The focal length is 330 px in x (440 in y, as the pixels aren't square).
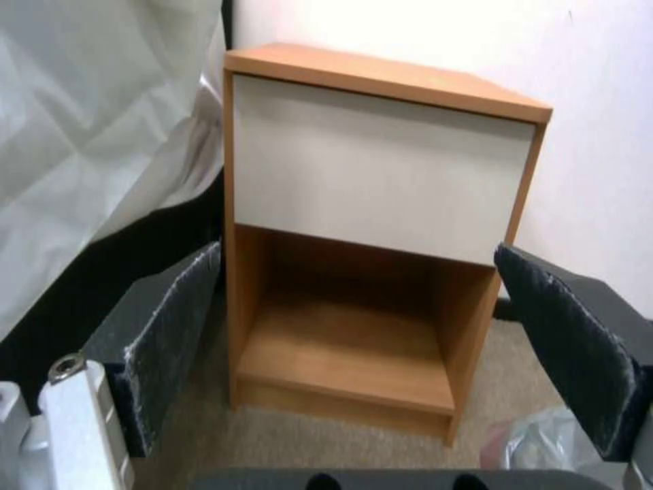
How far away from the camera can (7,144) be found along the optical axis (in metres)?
0.168

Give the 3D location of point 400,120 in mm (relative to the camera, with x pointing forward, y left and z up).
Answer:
(390, -86, 111)

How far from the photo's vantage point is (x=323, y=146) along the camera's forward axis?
41.1 cm

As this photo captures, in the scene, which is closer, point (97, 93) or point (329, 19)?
point (97, 93)

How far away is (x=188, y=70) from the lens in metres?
0.278

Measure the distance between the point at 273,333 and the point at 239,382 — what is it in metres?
0.091

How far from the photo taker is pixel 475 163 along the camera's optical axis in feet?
1.314

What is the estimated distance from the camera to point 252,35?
0.686 metres

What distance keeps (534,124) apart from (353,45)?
0.406 metres

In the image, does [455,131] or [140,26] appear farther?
[455,131]

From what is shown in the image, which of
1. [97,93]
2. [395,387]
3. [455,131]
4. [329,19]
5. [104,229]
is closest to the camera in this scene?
[97,93]

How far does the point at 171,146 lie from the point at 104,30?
0.584 feet

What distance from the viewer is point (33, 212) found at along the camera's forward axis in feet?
0.632

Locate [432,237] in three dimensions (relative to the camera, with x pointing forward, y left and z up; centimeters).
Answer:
(44.0, -13.9, 0.8)

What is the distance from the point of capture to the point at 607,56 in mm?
639

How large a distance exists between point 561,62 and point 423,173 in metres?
0.467

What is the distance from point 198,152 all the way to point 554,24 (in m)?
0.674

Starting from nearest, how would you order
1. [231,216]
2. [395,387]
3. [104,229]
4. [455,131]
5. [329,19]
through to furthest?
[104,229] < [455,131] < [231,216] < [395,387] < [329,19]

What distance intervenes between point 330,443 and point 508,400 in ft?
1.281

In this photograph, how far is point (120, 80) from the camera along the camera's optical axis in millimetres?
229

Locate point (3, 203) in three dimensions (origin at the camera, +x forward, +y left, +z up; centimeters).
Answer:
(17.5, 17.3, 1.7)

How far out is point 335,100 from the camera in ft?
1.276

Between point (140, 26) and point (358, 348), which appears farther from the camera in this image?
point (358, 348)
